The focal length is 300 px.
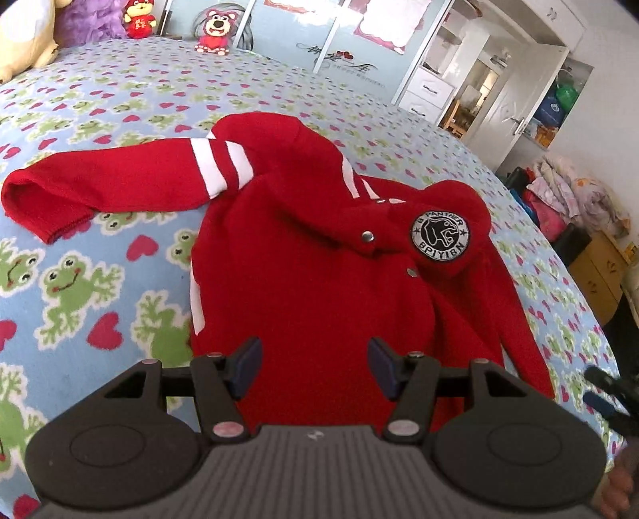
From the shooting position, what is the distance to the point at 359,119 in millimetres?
826

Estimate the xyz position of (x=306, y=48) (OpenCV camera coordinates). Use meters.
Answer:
(-0.067, -1.697, 1.809)

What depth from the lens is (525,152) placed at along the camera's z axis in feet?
6.722

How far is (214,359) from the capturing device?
98mm

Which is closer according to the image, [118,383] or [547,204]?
[118,383]

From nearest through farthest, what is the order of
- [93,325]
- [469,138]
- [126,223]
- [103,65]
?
[93,325], [126,223], [103,65], [469,138]

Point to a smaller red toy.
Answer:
[140, 20]

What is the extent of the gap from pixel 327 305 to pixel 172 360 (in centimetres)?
12.4

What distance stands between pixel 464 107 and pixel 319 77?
4281 millimetres

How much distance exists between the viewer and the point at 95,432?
0.047 metres

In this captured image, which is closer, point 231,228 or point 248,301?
point 248,301

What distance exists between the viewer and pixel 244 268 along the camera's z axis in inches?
9.08

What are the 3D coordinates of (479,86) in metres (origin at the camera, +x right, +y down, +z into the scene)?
(3.027, -3.390, 4.086)

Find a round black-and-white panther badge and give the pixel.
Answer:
[439, 234]

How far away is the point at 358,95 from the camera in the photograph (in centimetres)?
116.6

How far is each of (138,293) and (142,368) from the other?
14.0 centimetres

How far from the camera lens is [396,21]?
5.228 feet

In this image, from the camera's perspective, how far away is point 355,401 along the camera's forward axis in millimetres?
184

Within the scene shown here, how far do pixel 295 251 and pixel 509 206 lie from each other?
0.992 metres

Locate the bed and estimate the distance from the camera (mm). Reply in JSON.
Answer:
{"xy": [99, 103], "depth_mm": 386}
